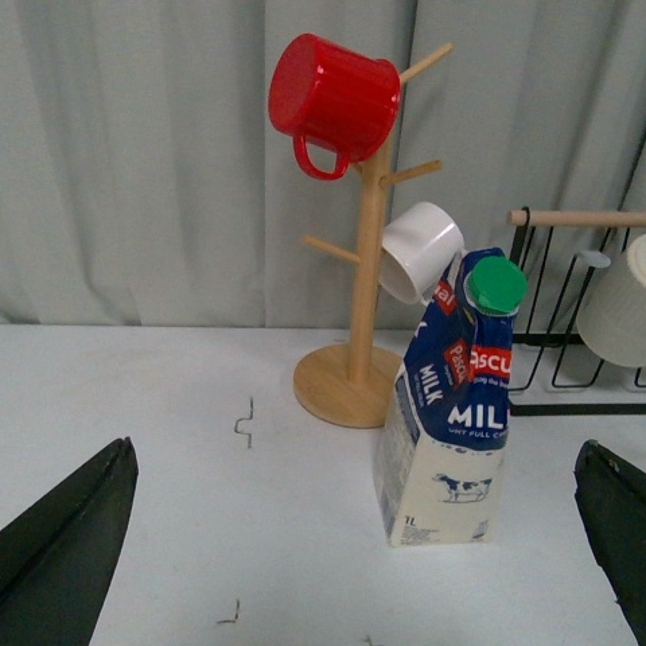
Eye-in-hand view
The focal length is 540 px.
**whats the distance to the red mug located at (330,96) from the gripper fingers
No need to be exact.**
~296 millimetres

**How far away from the viewer does the mug tree sit? No need to be exact.**
~450 millimetres

**Is the gripper more to the left than the mug tree is? Answer yes or no.**
yes

**Could you tell me how far to the left or right the small white mug located at (419,248) is from the fingers? No need to be exact.**
right 94 millimetres

